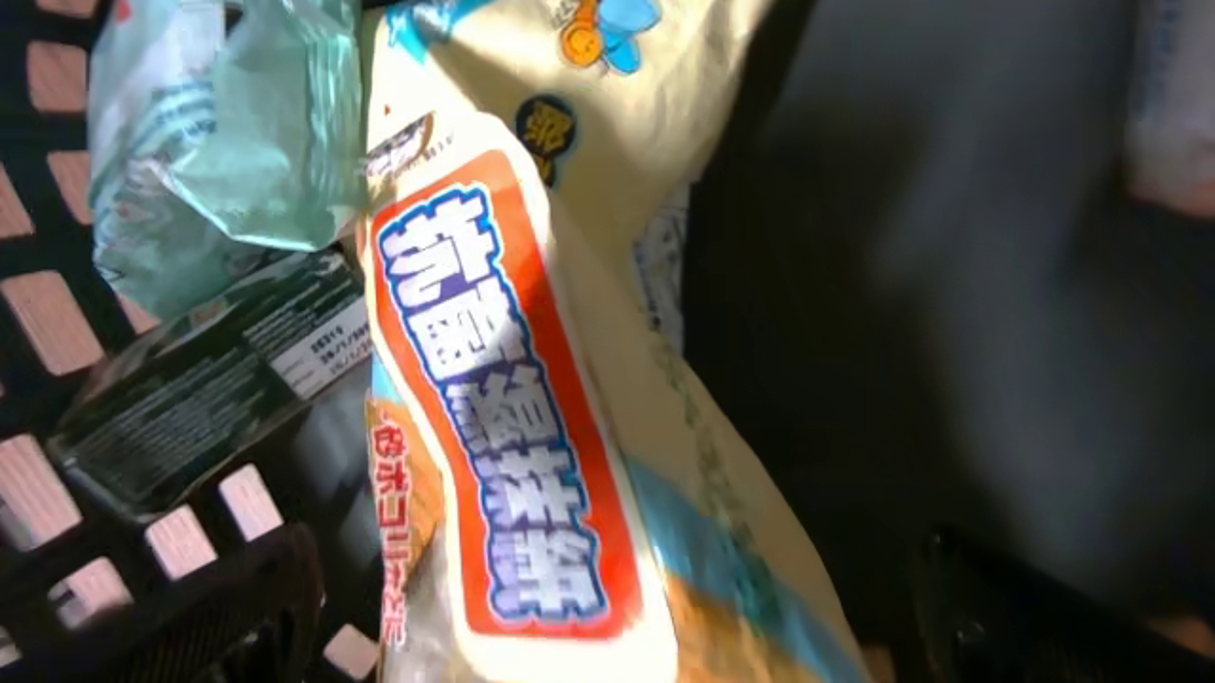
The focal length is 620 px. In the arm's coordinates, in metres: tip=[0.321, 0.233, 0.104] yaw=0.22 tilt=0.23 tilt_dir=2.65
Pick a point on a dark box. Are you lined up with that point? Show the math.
Dark box: pixel (209, 389)
Where the gripper would land: (613, 537)
Error right in the image ≈ -0.084 m
Error up in the image ≈ 0.014 m
Image right, in the arm's axes = (cos(yaw), sin(yaw)) = (cos(0.22), sin(0.22)) = (0.976, 0.218)
Image up, in the arm's axes = (-sin(yaw), cos(yaw)) = (-0.218, 0.976)
Move = error right × image right + error up × image up = -0.084 × (0.976, 0.218) + 0.014 × (-0.218, 0.976) = (-0.085, -0.005) m
New position = tip + move = (0.321, 0.233) + (-0.085, -0.005) = (0.236, 0.228) m
Length of the move = √((-0.085)² + (-0.005)²) = 0.085 m
Lined up (within 0.02 m)? 0.085 ≥ 0.02, so no
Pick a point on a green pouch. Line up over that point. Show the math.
Green pouch: pixel (247, 133)
Where the gripper would land: (613, 537)
Error right in the image ≈ -0.064 m
Error up in the image ≈ 0.062 m
Image right, in the arm's axes = (cos(yaw), sin(yaw)) = (cos(0.22), sin(0.22)) = (0.976, 0.218)
Image up, in the arm's axes = (-sin(yaw), cos(yaw)) = (-0.218, 0.976)
Move = error right × image right + error up × image up = -0.064 × (0.976, 0.218) + 0.062 × (-0.218, 0.976) = (-0.076, 0.047) m
New position = tip + move = (0.321, 0.233) + (-0.076, 0.047) = (0.245, 0.280) m
Length of the move = √((-0.076)² + 0.047²) = 0.089 m
Lined up already (within 0.02 m)? 0.089 ≥ 0.02, so no
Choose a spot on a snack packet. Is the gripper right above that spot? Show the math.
Snack packet: pixel (498, 418)
Where the gripper would land: (613, 537)
Error right in the image ≈ -0.023 m
Error up in the image ≈ 0.013 m
Image right, in the arm's axes = (cos(yaw), sin(yaw)) = (cos(0.22), sin(0.22)) = (0.976, 0.218)
Image up, in the arm's axes = (-sin(yaw), cos(yaw)) = (-0.218, 0.976)
Move = error right × image right + error up × image up = -0.023 × (0.976, 0.218) + 0.013 × (-0.218, 0.976) = (-0.025, 0.008) m
New position = tip + move = (0.321, 0.233) + (-0.025, 0.008) = (0.296, 0.241) m
Length of the move = √((-0.025)² + 0.008²) = 0.026 m
Lined up (within 0.02 m)? 0.026 ≥ 0.02, so no
